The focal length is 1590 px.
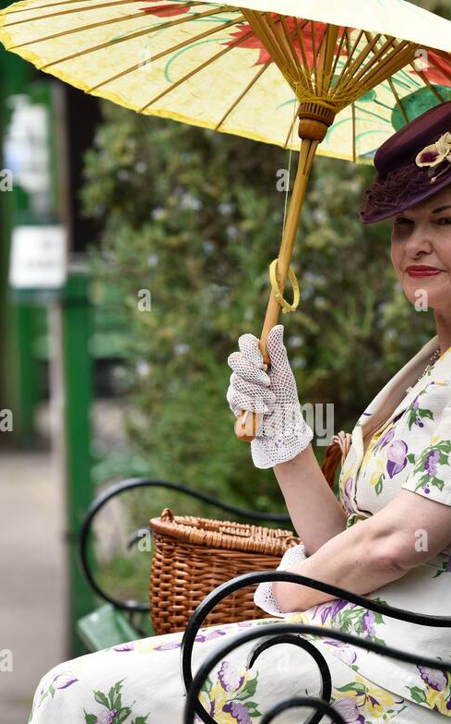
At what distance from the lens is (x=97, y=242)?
636 centimetres

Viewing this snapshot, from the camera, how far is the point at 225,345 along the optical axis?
5.46 m

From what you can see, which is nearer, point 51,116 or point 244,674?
point 244,674

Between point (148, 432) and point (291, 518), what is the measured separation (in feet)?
9.47

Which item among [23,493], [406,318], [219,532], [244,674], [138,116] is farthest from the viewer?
[23,493]

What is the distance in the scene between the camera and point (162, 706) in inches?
110

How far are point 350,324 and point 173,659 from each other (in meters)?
2.32

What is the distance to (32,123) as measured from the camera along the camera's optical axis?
6677 millimetres

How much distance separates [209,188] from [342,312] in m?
0.68

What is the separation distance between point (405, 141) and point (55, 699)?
1186 mm

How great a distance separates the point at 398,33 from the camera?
8.79 ft

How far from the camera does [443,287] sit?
2.92 meters

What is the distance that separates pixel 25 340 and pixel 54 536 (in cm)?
555

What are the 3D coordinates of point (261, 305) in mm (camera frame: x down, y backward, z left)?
(-183, -5182, -117)

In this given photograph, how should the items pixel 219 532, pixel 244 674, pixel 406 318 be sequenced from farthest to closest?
pixel 406 318 → pixel 219 532 → pixel 244 674

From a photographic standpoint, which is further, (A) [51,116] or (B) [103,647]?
(A) [51,116]

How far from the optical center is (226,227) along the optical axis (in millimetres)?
5541

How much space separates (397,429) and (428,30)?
2.36 feet

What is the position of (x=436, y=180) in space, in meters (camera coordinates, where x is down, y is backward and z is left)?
(-0.32, -2.87, -0.38)

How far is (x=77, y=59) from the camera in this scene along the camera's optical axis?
140 inches

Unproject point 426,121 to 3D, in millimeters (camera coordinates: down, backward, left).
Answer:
(-438, -2927, -367)

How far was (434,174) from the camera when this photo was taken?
113 inches

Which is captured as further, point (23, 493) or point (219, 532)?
point (23, 493)
